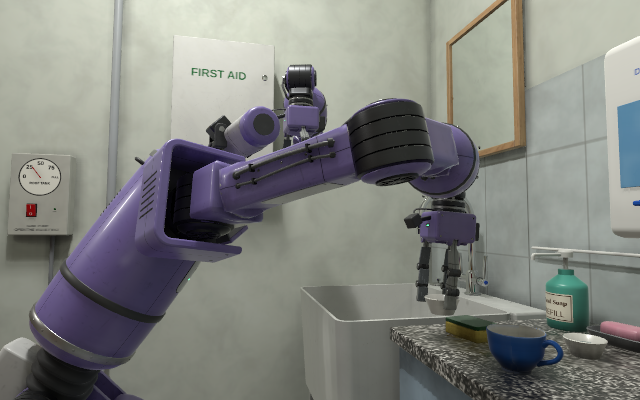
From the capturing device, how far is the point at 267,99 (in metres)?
1.456

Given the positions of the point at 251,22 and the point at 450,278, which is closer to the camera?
the point at 450,278

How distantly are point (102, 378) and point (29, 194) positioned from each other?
2.527 ft

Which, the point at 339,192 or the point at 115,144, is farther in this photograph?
the point at 339,192

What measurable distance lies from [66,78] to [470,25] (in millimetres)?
1487

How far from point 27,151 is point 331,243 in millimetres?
1166

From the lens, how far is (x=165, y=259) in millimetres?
773

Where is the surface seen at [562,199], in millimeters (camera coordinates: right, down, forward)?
(645, -1, 1050)

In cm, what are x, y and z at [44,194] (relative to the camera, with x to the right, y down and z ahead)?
(-94.6, -1.9, 135.6)

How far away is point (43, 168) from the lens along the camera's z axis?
1360mm

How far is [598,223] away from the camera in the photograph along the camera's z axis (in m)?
0.946

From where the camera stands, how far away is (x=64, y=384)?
0.750 metres

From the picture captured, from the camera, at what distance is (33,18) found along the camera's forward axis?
1.437m

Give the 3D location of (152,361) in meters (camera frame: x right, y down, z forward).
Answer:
(-0.616, 0.594, 1.454)

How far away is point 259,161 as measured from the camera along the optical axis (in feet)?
1.886

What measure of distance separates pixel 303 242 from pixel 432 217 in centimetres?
89.8

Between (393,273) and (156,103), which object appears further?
(393,273)

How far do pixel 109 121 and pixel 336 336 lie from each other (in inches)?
43.80

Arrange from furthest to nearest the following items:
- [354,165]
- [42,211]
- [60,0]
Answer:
[60,0]
[42,211]
[354,165]

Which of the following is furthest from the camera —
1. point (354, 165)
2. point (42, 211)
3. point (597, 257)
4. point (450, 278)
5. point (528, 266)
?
point (42, 211)

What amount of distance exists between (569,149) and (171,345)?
144.9cm

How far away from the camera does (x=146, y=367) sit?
57.02 inches

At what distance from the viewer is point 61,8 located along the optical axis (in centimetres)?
146.0
